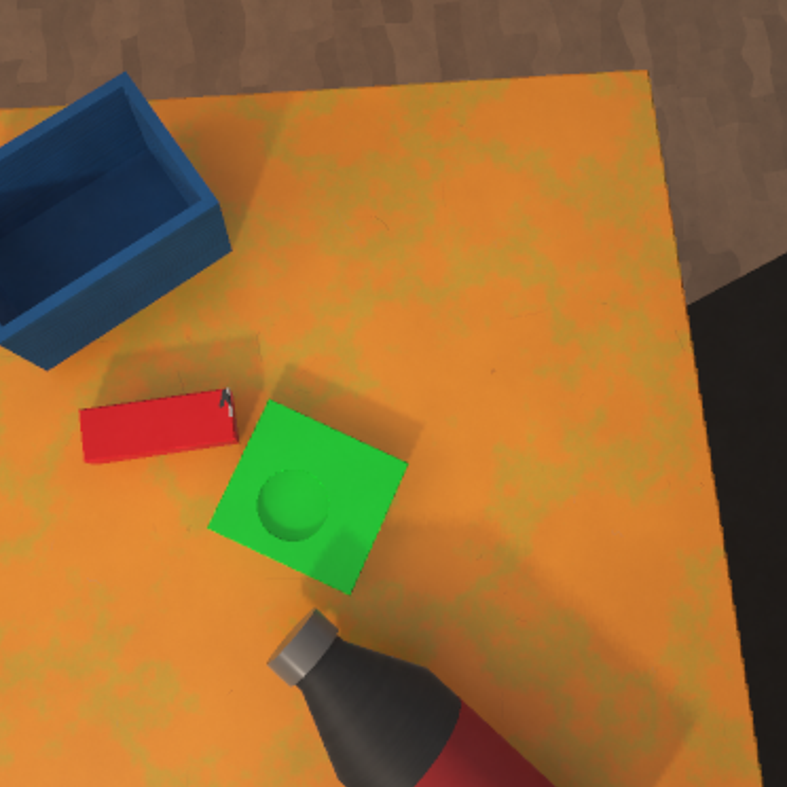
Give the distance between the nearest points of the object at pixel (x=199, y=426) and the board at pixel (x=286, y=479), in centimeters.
0.4 centimeters
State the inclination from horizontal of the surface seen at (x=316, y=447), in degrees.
0 degrees
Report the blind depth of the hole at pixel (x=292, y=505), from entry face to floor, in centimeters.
0.4 centimeters
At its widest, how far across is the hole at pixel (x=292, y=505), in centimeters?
3.2 centimeters
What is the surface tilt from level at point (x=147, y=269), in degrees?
90 degrees
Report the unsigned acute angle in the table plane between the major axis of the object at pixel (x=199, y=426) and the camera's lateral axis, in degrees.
9 degrees
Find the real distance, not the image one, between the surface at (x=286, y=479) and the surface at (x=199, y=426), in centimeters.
4.5 centimeters
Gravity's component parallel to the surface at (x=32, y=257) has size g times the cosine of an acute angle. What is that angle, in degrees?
90 degrees
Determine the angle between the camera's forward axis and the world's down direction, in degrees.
11 degrees
